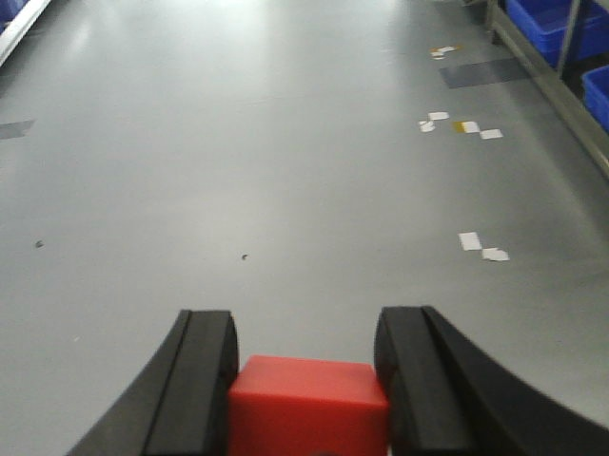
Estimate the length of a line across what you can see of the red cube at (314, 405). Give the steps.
Physical size ≈ 3.6 cm
Edge pixels: (229, 405), (387, 405)
Size in the image = 387 - 229 = 158 px
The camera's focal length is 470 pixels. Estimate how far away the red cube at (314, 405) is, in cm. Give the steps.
Depth = focal length · physical size / size in the image = 470 · 3.6 / 158 = 10.7 cm
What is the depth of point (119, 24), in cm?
283.1
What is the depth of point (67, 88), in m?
2.341
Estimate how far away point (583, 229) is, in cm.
137.1
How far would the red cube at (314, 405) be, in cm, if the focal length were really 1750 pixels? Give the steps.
Depth = focal length · physical size / size in the image = 1750 · 3.6 / 158 = 39.9 cm
